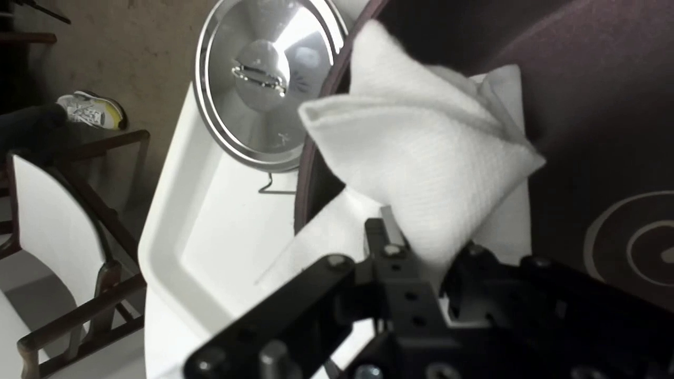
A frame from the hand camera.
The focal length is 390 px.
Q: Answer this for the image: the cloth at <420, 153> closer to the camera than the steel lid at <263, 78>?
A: Yep.
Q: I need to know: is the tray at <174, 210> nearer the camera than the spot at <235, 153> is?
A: Nope.
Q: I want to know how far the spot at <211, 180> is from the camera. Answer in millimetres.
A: About 298 millimetres.
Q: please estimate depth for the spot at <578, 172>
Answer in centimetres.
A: About 17.4 centimetres.
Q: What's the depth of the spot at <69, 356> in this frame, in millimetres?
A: About 1115 millimetres.
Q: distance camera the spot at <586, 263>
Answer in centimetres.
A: About 18.1 centimetres.
